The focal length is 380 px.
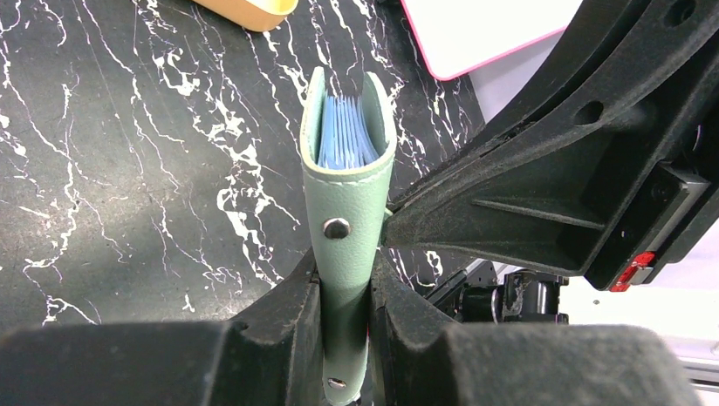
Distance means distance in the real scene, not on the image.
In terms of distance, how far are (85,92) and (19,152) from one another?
6.6 centimetres

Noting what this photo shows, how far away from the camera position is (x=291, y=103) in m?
0.422

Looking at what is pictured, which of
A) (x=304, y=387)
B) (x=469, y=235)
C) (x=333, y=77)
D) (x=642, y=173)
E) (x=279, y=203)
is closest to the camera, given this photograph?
(x=304, y=387)

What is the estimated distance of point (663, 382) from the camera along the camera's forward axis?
31mm

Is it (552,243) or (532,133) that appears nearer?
(532,133)

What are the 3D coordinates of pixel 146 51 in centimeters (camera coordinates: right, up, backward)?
(-18.8, 13.3, -32.8)

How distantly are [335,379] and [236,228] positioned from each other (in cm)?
24.8

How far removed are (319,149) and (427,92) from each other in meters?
0.544

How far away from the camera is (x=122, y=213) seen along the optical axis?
0.292m

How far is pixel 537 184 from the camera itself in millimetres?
139

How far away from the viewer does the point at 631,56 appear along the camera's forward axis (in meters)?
0.109

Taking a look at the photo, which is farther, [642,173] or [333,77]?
[333,77]

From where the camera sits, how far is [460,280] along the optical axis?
562 millimetres

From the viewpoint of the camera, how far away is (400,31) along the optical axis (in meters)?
0.584

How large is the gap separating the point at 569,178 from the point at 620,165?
0.016 meters

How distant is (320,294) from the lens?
10.1cm

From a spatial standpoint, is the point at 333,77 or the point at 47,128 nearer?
the point at 47,128

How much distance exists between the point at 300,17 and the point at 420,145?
0.239 meters

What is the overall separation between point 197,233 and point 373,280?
0.880ft

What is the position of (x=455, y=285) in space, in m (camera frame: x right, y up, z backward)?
(0.139, -0.120, -0.550)

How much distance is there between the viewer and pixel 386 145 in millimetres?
92

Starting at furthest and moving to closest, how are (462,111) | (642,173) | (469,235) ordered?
(462,111), (469,235), (642,173)

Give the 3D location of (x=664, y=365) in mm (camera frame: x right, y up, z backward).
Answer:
(26, -14, -31)
